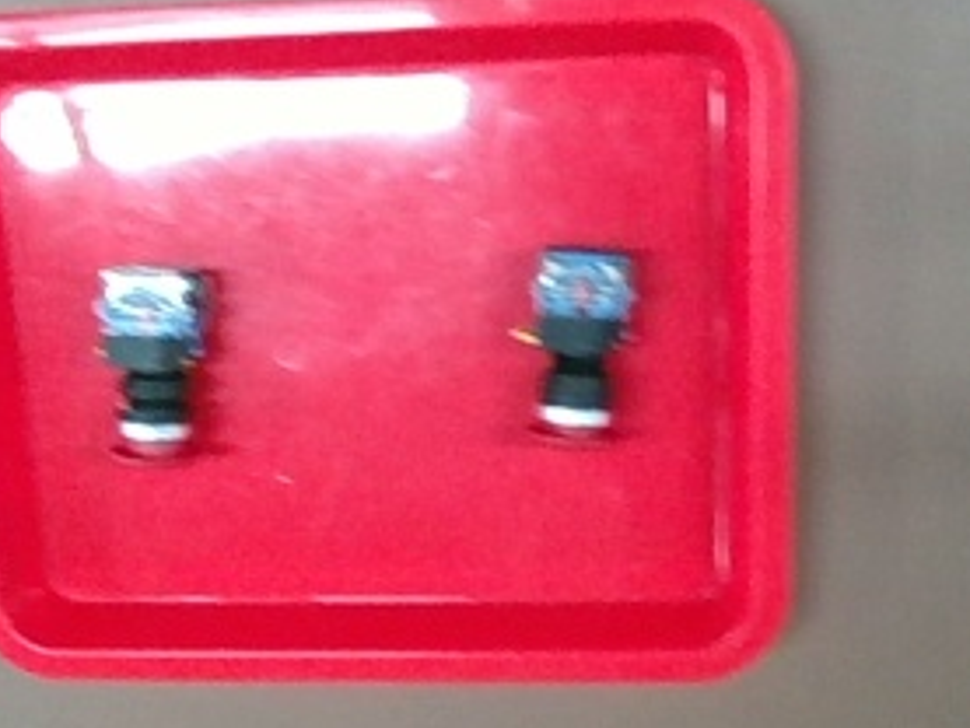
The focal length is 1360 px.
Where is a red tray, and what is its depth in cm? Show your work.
Pixel: (365, 162)
Edge pixels: (348, 1), (348, 677)
Span in pixels = 677 - 1 = 676 px
True span ≈ 26.1 cm
Depth = focal length · true span / span in pixels = 1360 · 26.1 / 676 = 52.5 cm
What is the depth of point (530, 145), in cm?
52.0
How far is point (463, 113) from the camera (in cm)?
52.0
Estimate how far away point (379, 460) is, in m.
0.556
